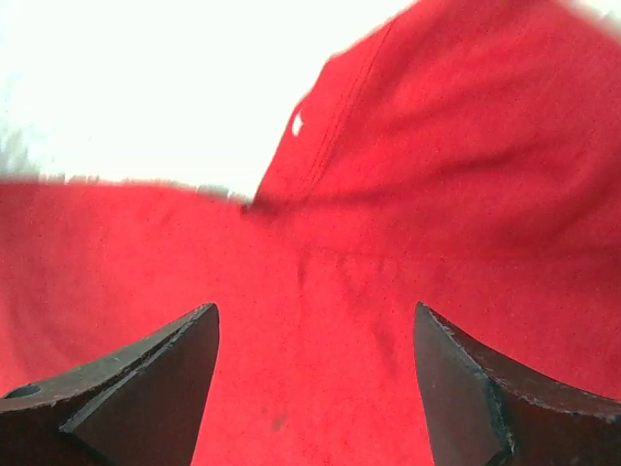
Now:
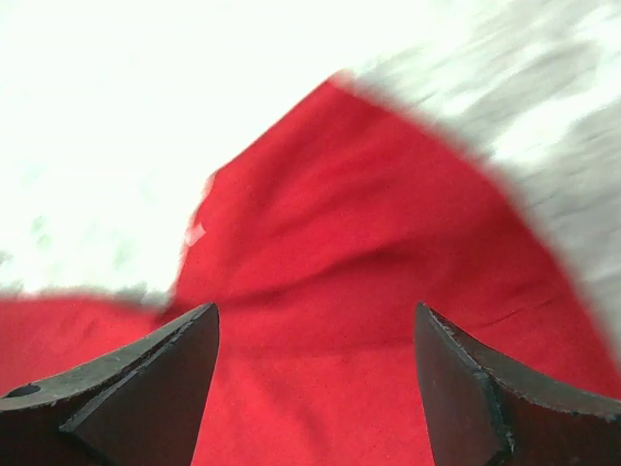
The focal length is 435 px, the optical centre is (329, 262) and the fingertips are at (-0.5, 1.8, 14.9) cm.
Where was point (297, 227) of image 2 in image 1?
[414, 123]
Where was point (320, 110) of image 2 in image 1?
out of view
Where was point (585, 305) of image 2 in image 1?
out of view
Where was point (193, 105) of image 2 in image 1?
out of view
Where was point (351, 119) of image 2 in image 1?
[503, 1]
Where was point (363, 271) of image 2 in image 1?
[484, 174]
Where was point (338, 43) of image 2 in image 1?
out of view
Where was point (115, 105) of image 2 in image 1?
out of view
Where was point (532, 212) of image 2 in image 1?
out of view
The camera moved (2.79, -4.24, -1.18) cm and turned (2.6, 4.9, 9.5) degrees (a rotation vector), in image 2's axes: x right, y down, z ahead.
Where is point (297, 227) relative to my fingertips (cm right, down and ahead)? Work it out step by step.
In image 1: (414, 123)
Lens distortion: small
Corrected for the turn = (414, 123) rotated by (-2.6, -4.9, -9.5) degrees = (353, 137)
Parallax in y = 137 - 227 = -90 px
Pixels from centre = 137 - 262 = -125 px
Depth = (focal length * move down - pixels from centre * move ahead) / parallax = (435 * (-4.24) - (-125) * (-1.18)) / (-90) = (-1844.4 - 147.5) / (-90) = -1991.9 / (-90) = 22.1 cm
Right of the camera = (x - centre x) * depth / focal length = (297 - 329) * 22.1 / 435 = -1.6 cm
Down from the camera = (y - centre y) * depth / focal length = (227 - 262) * 22.1 / 435 = -1.8 cm
From the fingertips = (right, down, depth) - fingertips = (-1.6, -1.8, 22.1) - (-0.5, 1.8, 14.9) = (-1.1, -3.6, 7.2) cm
Between the fingers? no
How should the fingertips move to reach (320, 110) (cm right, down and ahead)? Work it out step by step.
In image 1: out of view, so can't triangulate
Estimated depth ≈ 19.8 cm
Right of the camera = (x - centre x) * depth / focal length = (320 - 329) * 19.8 / 435 = -0.4 cm
Down from the camera = (y - centre y) * depth / focal length = (110 - 262) * 19.8 / 435 = -6.9 cm
From the fingertips = (right, down, depth) - fingertips = (-0.4, -6.9, 19.8) - (-0.5, 1.8, 14.9) = (0.1, -8.7, 4.9) cm
Between the fingers? no
